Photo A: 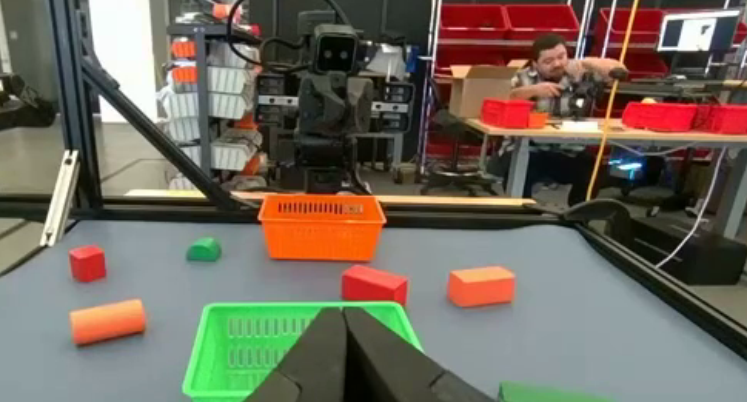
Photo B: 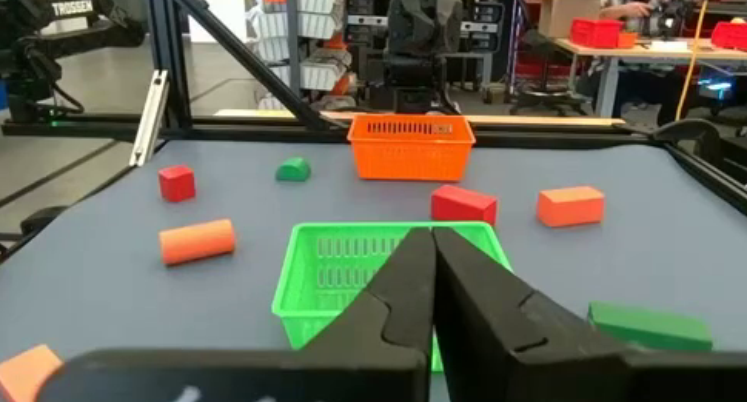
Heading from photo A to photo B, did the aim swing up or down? down
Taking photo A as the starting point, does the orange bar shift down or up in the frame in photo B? up
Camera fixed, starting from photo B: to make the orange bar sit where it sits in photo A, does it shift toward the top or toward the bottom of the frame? toward the bottom
